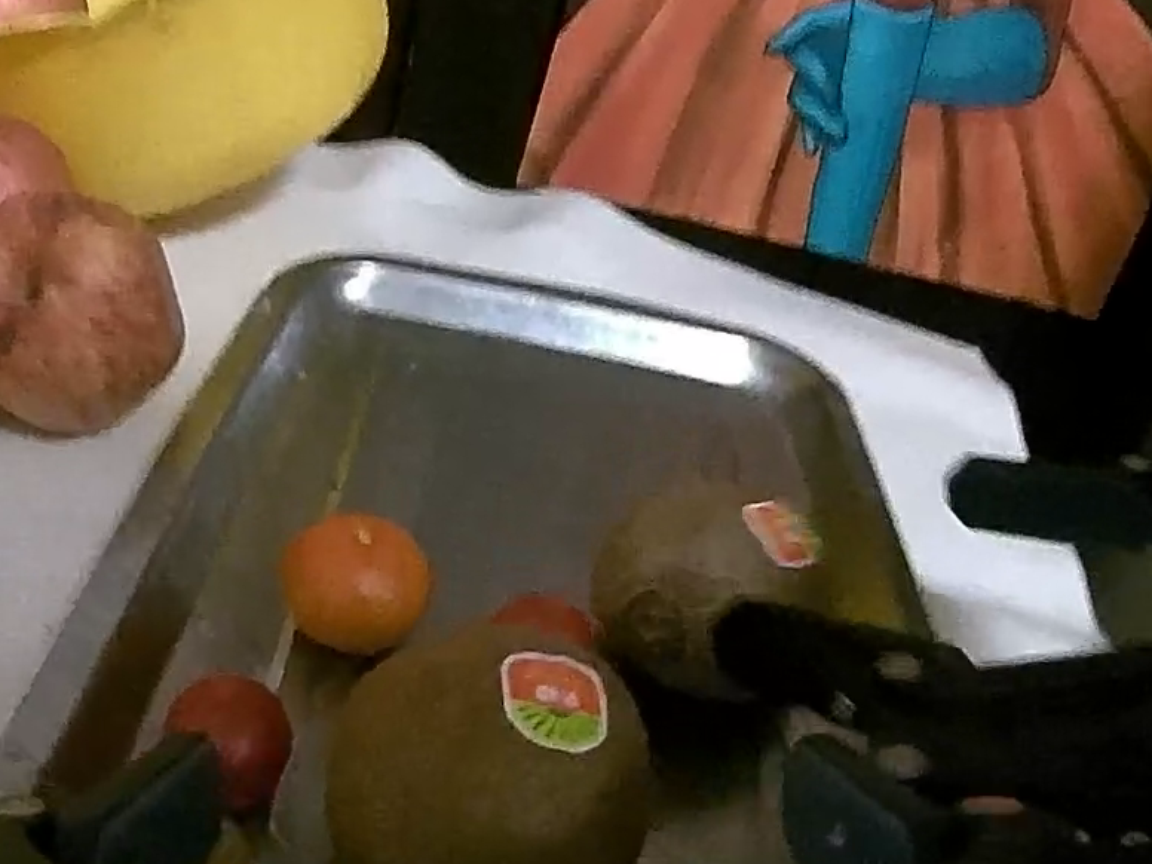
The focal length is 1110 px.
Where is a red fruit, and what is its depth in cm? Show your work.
Position in the image: (233, 710)
Opposite edges: (196, 681), (277, 784)
Size in pixels = √((277 - 196)² + (784 - 681)²) = 131 px
True size ≈ 2.4 cm
Distance = focal length × true size / size in pixels = 1110 × 2.4 / 131 = 20.3 cm
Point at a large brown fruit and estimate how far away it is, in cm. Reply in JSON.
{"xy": [480, 838], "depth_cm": 16.4}
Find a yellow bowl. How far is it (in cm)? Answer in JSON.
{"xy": [233, 33], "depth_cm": 31.7}
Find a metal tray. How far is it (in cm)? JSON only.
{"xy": [496, 414], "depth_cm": 34.1}
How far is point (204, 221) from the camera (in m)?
0.415
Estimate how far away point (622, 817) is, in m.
0.168
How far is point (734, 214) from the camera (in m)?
0.834
